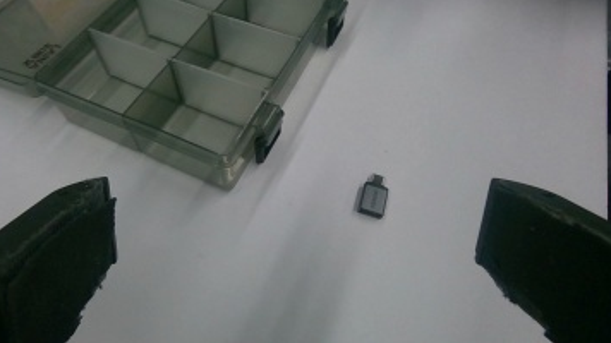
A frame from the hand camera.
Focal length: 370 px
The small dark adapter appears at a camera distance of 0.217 m.
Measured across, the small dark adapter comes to 0.016 m.
